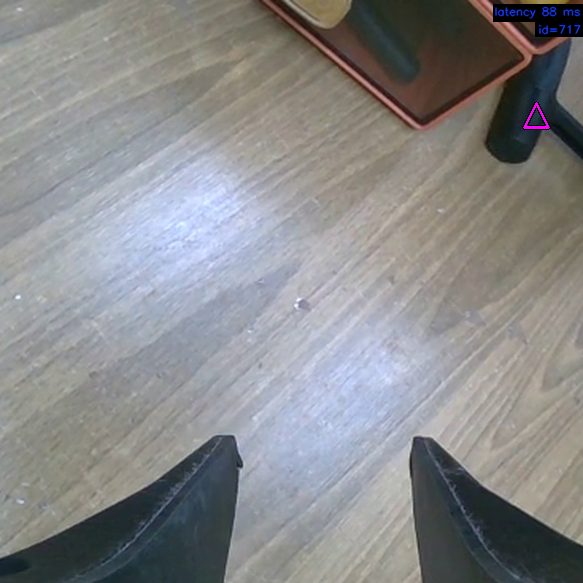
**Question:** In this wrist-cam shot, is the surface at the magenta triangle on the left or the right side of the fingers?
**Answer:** Right

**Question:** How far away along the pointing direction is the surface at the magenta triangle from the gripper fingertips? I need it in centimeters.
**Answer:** 21.6 cm

